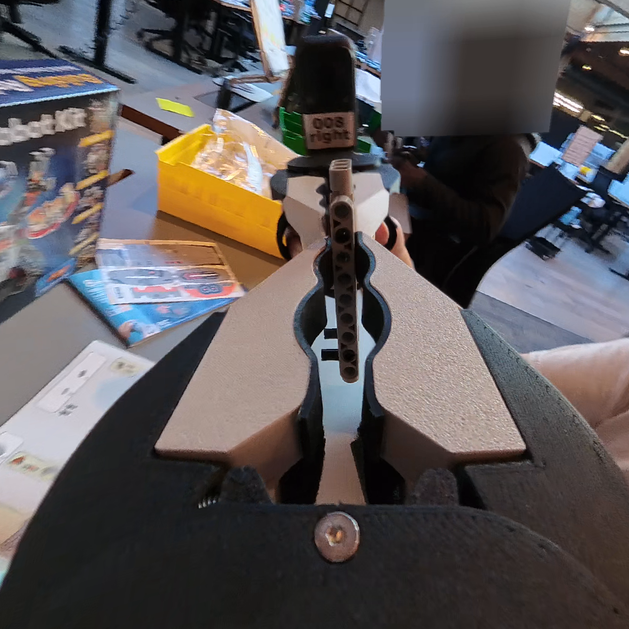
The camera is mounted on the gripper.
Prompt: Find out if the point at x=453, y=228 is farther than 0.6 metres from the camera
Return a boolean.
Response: True

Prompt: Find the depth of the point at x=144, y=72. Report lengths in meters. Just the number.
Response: 3.302

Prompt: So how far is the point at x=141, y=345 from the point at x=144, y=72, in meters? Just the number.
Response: 3.849

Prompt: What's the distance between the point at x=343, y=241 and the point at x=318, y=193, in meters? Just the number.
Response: 0.104

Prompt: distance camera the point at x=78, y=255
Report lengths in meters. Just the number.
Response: 0.463

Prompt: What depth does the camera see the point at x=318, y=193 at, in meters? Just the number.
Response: 0.218

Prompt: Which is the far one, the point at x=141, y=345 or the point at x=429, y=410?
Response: point at x=141, y=345

